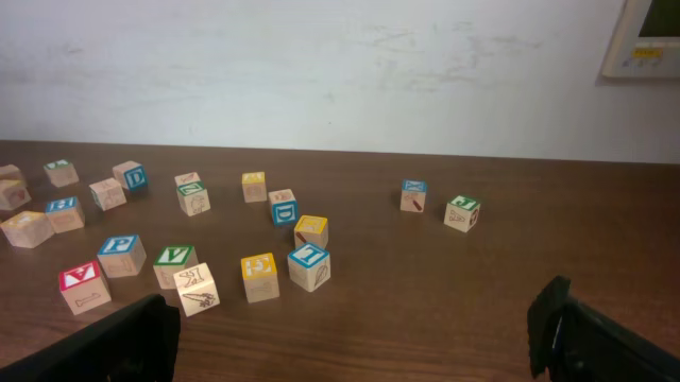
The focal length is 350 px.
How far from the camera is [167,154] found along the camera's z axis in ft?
2.113

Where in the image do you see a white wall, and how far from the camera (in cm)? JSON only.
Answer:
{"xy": [318, 64], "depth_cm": 57.7}

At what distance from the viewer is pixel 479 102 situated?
58.0cm

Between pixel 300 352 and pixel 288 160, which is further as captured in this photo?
pixel 288 160

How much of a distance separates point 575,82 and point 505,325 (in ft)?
1.471

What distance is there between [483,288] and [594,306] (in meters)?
0.098

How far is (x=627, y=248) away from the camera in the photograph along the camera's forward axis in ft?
1.289

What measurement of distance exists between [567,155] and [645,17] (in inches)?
8.76

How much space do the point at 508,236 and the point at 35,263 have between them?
54.4 cm

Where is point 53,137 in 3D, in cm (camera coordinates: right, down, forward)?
(-58.6, -10.8, 70.6)

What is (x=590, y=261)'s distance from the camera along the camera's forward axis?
0.375 m

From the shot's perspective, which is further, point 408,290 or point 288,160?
point 288,160

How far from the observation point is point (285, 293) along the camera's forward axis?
1.100 feet

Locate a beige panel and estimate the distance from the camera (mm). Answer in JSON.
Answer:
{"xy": [648, 38], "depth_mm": 497}

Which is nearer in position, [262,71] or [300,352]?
[300,352]

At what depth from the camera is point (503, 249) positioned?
39.2 cm

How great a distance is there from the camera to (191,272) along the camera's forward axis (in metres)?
0.317

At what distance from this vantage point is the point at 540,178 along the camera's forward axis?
546mm

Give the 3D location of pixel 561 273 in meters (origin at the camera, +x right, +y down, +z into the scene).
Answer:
(0.235, 0.088, 0.358)
